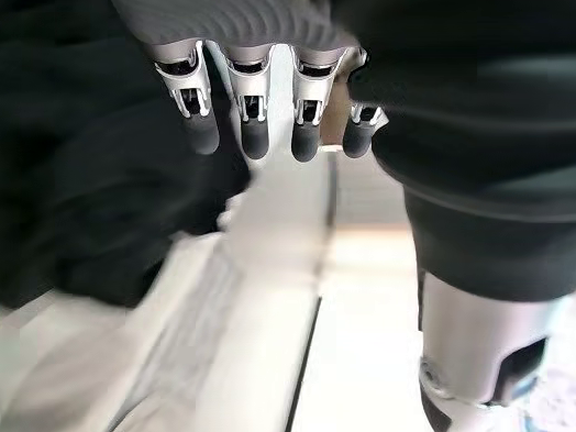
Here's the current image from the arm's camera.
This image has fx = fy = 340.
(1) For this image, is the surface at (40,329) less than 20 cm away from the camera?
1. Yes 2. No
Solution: 2.
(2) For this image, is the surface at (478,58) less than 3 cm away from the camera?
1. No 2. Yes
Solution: 1.
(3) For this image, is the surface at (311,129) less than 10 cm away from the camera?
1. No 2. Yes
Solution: 1.
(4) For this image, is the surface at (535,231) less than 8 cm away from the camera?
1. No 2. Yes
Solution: 2.
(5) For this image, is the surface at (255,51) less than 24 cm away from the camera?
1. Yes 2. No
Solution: 1.
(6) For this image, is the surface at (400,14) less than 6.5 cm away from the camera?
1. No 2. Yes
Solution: 2.
